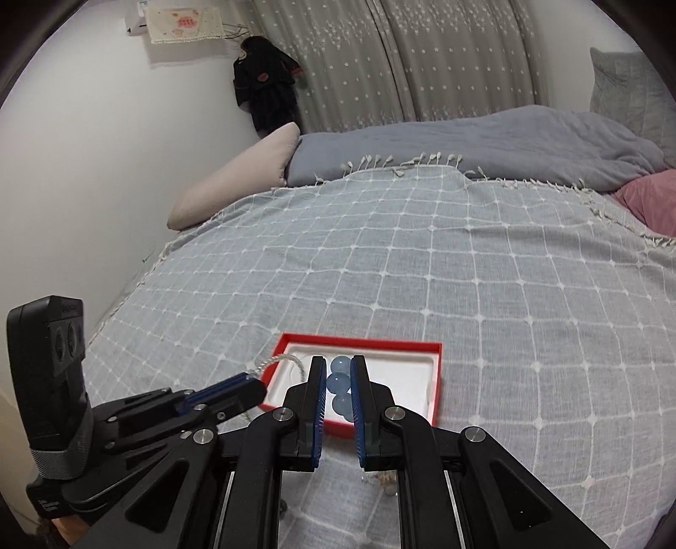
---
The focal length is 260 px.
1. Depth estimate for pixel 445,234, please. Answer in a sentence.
It's 44.2 centimeters away.
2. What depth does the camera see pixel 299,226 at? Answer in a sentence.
That's 62.0 centimeters.
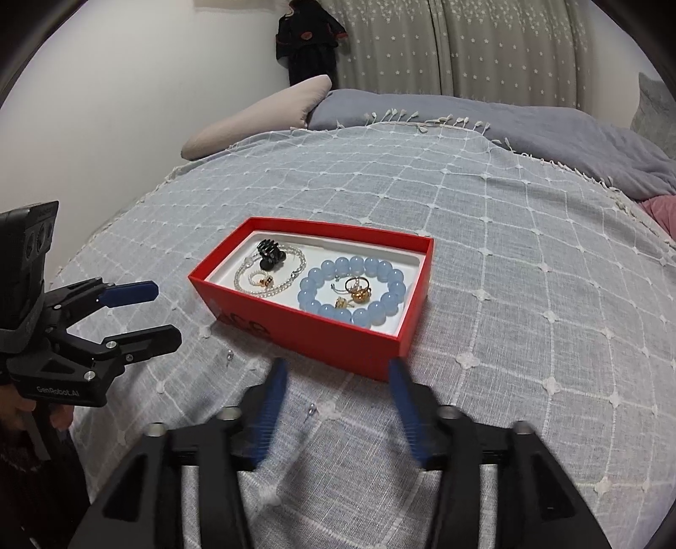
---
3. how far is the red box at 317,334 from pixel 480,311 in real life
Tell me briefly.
Just about 13.5 centimeters.
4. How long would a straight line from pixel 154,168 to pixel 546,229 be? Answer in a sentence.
They're about 167.4 centimeters apart.
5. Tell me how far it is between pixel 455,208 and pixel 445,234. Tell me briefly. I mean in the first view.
roughly 11.0 centimeters
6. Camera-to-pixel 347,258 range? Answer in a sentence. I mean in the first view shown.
It's 46.4 centimeters away.
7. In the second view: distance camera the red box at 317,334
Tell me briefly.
15.5 centimeters from the camera.
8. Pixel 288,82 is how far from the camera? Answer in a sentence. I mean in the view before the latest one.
That's 163.5 centimeters.
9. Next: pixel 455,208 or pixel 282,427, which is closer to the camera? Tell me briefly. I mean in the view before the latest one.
Pixel 282,427, by the look of it.
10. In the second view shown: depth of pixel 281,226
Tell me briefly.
Maybe 23.4 centimeters.
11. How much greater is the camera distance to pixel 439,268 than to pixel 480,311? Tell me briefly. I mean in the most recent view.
Estimated 4.2 centimeters.
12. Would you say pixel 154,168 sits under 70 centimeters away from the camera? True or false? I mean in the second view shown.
False
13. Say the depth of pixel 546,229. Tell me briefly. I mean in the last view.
25.2 centimeters, roughly.
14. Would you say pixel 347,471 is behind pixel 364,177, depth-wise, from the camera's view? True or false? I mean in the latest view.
False
